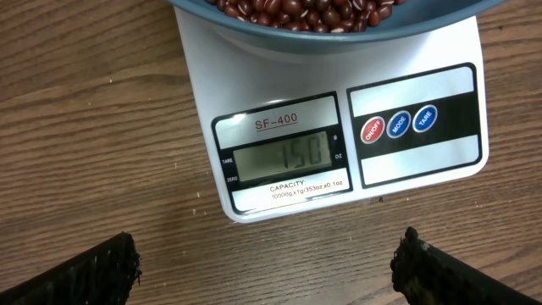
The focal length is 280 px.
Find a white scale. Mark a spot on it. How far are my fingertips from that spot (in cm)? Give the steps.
Where the fingertips would meet: at (269, 250), depth: about 9.5 cm
White scale: at (347, 126), depth: about 14.8 cm
Forward = object depth - fingertip depth = 14.8 - 9.5 = 5.3 cm
Right of the fingertips: about 4.2 cm
Down from the fingertips: about -4.8 cm
Total distance = sqrt(forward^2 + right^2 + down^2) = sqrt(5.3^2 + 4.2^2 + (-4.8)^2) = 8.3 cm
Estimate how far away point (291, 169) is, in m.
0.15
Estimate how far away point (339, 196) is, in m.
0.15
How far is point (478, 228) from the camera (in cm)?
17.0
